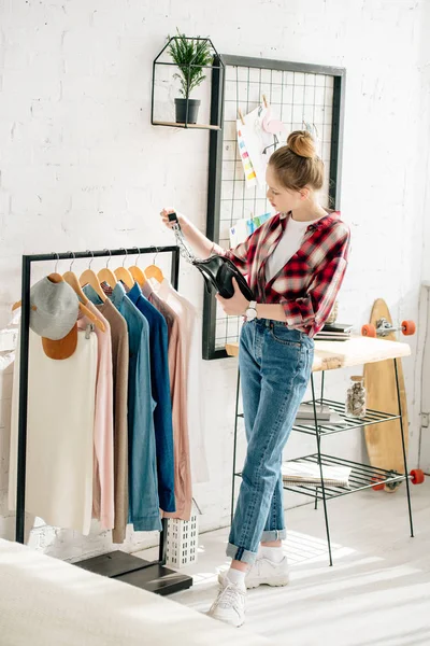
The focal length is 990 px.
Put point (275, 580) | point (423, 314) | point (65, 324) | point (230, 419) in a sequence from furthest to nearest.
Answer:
point (423, 314) → point (230, 419) → point (275, 580) → point (65, 324)

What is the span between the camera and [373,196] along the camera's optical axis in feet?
14.7

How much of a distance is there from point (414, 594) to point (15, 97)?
6.77 ft

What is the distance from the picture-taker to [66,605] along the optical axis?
1.53 meters

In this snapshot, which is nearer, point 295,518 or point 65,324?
point 65,324

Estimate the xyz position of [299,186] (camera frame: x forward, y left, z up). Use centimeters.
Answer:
(301, -26, 41)

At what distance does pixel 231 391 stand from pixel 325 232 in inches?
44.3

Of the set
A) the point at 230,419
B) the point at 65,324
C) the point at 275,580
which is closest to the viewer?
the point at 65,324

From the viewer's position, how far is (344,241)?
3.00 metres

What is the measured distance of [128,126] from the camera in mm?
3377

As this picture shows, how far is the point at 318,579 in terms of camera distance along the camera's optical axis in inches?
135

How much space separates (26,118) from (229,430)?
5.00ft

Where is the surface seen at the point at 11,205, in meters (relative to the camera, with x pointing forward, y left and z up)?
(3.07, 0.63, 0.36)

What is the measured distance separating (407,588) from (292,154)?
59.7 inches

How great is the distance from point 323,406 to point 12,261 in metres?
1.46

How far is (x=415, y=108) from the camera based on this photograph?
4637 millimetres

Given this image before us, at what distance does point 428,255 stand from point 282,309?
6.74 ft

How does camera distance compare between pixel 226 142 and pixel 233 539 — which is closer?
pixel 233 539

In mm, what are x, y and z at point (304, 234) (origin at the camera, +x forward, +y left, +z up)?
(3043, -276, 272)

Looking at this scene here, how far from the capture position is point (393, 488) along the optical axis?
14.8 ft

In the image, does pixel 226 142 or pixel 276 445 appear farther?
pixel 226 142

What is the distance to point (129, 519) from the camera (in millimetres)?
3072

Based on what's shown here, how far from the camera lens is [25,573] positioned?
1650 mm
